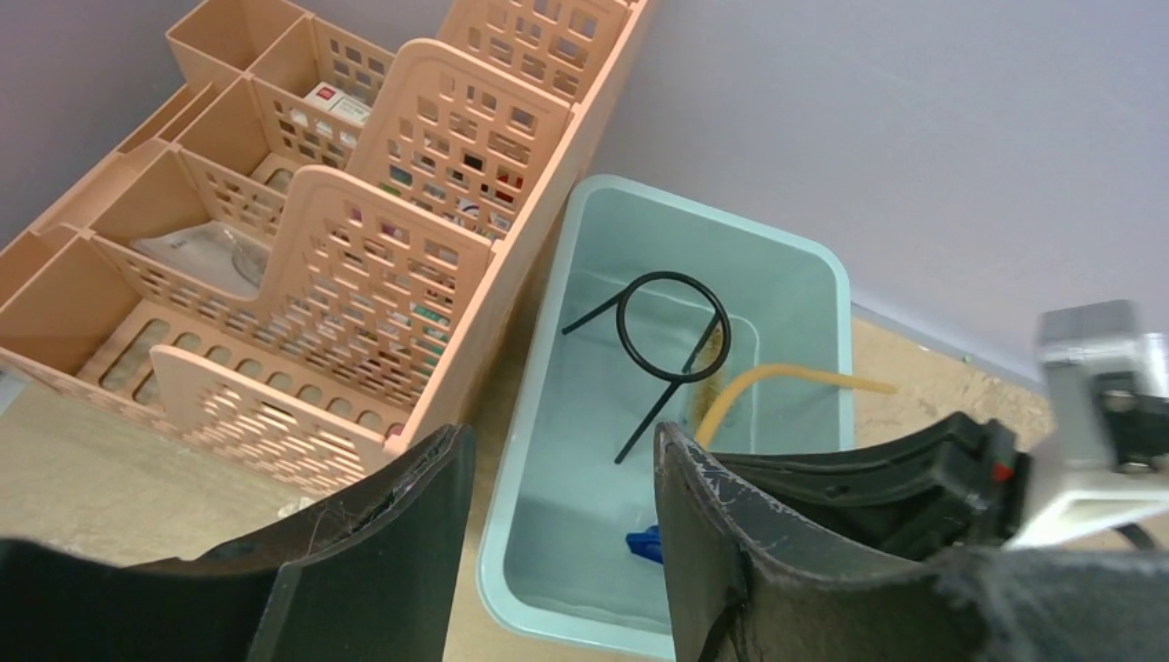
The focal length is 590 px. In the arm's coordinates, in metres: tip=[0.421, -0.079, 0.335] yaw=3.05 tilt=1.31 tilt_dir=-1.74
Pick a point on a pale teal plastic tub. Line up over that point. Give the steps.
Pale teal plastic tub: pixel (570, 589)
Where the gripper would land: (485, 537)
Offset right in the image ≈ 0.079 m
Offset up in the image ≈ -0.014 m
Image right, in the arm's axes = (cos(yaw), sin(yaw)) = (cos(3.05), sin(3.05)) = (-0.996, 0.091)
Image up, in the arm's axes = (-sin(yaw), cos(yaw)) = (-0.091, -0.996)
Move = offset right · image right + offset up · image up = 0.079 · (-0.996, 0.091) + (-0.014) · (-0.091, -0.996) = (-0.077, 0.021) m
New position = tip + move = (0.421, -0.079) + (-0.077, 0.021) = (0.344, -0.058) m
Distance to move = √((-0.077)² + 0.021²) = 0.080 m
Lined up to begin with (within 0.02 m)? 0.080 ≥ 0.02, so no
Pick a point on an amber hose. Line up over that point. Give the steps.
Amber hose: pixel (765, 371)
Where the gripper would land: (485, 537)
Offset right in the image ≈ 0.202 m
Offset up in the image ≈ 0.132 m
Image right, in the arm's axes = (cos(yaw), sin(yaw)) = (cos(3.05), sin(3.05)) = (-0.996, 0.091)
Image up, in the arm's axes = (-sin(yaw), cos(yaw)) = (-0.091, -0.996)
Move = offset right · image right + offset up · image up = 0.202 · (-0.996, 0.091) + 0.132 · (-0.091, -0.996) = (-0.213, -0.113) m
New position = tip + move = (0.421, -0.079) + (-0.213, -0.113) = (0.208, -0.192) m
Distance to move = √((-0.213)² + (-0.113)²) = 0.241 m
Lined up to begin with (within 0.02 m)? 0.241 ≥ 0.02, so no
